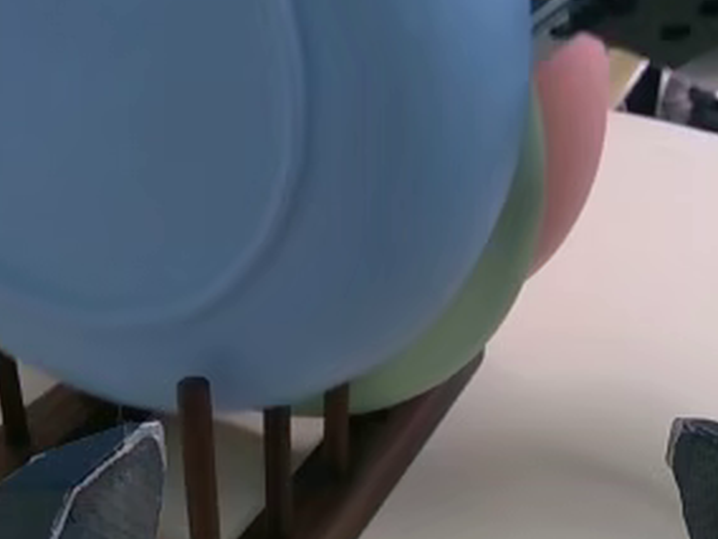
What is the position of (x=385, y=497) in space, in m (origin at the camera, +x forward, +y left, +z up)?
(0.336, -0.009, -0.078)

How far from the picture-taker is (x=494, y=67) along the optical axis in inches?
8.03

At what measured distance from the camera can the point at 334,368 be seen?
244 mm

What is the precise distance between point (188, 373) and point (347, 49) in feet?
0.322

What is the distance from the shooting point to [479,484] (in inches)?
13.61

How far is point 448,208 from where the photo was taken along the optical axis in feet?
0.692

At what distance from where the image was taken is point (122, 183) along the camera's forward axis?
0.217 m

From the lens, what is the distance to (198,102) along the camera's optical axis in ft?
0.663

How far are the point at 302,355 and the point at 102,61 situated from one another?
0.262ft

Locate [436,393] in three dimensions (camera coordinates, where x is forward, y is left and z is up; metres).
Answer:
(0.367, -0.028, -0.046)

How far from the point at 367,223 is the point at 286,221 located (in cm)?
1.7

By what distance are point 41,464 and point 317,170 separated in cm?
12.5

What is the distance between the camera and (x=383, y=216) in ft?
0.681

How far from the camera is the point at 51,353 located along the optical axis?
0.860 ft

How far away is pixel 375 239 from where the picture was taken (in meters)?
0.211

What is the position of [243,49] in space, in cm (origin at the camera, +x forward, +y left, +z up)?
(19.4, 2.2, 4.1)
